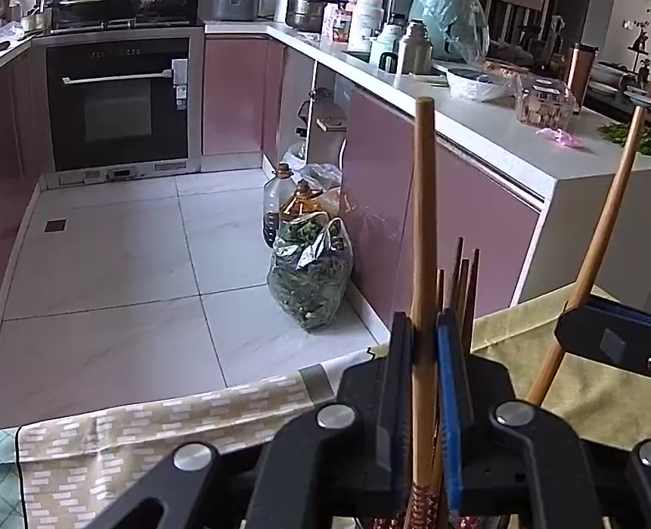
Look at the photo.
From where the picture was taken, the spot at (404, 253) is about 1.22 meters away.
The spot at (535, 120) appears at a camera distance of 0.91 meters.
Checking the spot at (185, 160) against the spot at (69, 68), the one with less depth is the spot at (69, 68).
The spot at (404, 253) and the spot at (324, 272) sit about 0.32 meters from each other.
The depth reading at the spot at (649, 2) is 3.40 meters.
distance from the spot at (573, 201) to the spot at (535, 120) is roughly 0.29 meters
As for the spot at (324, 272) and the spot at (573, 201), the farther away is the spot at (324, 272).
